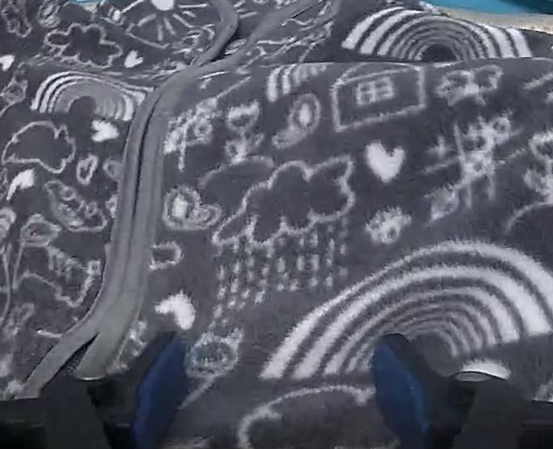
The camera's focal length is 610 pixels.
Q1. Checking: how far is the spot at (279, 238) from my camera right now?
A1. Estimated at 18.2 centimeters.

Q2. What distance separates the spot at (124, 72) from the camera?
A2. Close to 27.4 centimeters.

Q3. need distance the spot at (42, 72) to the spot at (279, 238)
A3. Somewhere around 14.9 centimeters.

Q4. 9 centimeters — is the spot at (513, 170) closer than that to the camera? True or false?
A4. False

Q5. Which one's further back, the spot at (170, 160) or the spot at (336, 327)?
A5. The more distant is the spot at (170, 160).

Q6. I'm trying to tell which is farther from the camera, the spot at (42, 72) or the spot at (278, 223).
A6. The spot at (42, 72) is the more distant one.

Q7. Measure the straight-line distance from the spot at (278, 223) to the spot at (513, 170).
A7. ~7.1 centimeters

